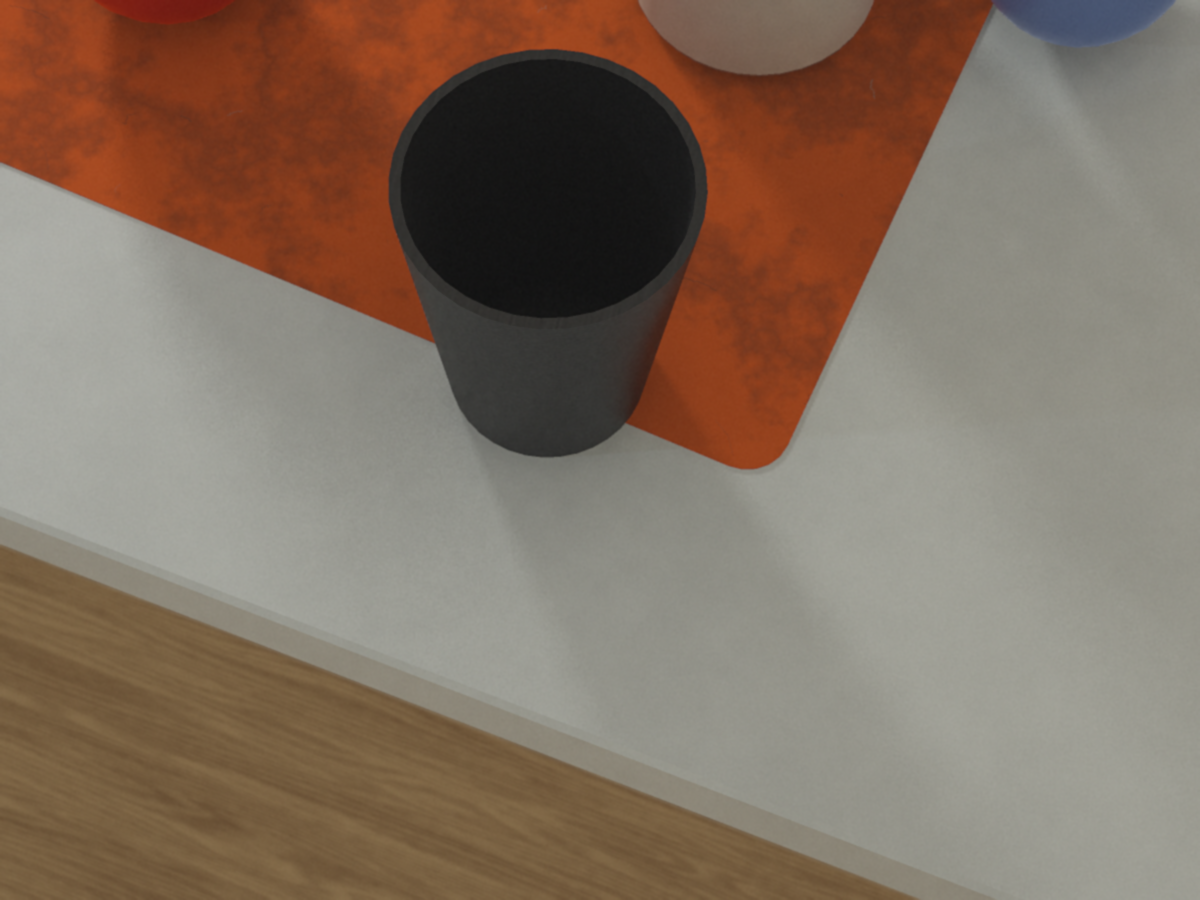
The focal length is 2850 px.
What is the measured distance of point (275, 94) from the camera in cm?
84.2

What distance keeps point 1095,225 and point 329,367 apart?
226 mm

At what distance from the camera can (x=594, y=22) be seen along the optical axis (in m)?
0.854

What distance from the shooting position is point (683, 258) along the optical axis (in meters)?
0.704

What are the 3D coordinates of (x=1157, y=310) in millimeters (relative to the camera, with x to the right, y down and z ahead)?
(160, -40, 819)

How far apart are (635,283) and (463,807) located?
97.5 cm

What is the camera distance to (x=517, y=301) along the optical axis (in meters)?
0.812

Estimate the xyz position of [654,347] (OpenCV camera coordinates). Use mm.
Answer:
(14, -27, 754)

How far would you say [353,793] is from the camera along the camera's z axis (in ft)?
5.661

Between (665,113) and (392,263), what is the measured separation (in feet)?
0.422

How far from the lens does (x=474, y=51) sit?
0.850 m

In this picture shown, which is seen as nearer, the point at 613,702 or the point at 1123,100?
the point at 613,702

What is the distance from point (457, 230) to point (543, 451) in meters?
0.067

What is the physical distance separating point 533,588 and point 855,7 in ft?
0.649

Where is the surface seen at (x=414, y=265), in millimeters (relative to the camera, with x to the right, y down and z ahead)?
(-46, -45, 702)

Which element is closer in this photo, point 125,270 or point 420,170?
point 420,170

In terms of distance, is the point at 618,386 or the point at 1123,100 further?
the point at 1123,100

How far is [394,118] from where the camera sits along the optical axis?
840 mm

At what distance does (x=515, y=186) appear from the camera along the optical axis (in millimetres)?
772

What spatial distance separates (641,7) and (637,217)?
10.9 cm

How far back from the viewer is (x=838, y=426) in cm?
80.3
